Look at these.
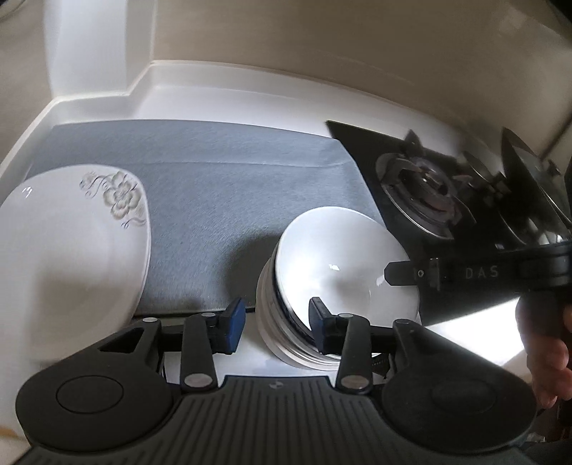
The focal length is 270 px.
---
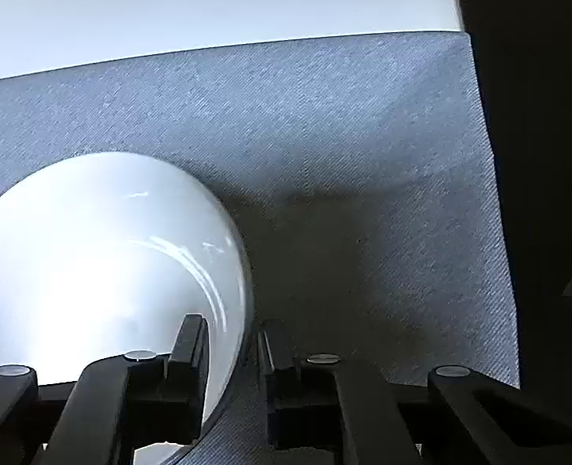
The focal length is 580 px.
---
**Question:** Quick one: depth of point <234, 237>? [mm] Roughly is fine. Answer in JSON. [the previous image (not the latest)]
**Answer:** {"value_mm": 276}

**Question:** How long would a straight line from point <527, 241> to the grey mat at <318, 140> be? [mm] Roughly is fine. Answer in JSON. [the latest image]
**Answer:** {"value_mm": 101}

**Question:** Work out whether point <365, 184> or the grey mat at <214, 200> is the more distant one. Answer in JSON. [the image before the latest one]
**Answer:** {"value": "point <365, 184>"}

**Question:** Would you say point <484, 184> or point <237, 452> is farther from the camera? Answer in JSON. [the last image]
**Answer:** {"value": "point <484, 184>"}

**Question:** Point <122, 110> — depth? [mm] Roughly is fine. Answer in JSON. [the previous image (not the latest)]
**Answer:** {"value_mm": 331}

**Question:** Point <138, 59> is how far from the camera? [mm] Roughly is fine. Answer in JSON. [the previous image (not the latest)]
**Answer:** {"value_mm": 319}

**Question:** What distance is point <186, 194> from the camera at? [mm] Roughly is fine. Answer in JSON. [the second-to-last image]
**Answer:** {"value_mm": 291}

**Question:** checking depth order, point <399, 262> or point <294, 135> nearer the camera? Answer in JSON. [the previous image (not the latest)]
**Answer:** {"value": "point <399, 262>"}

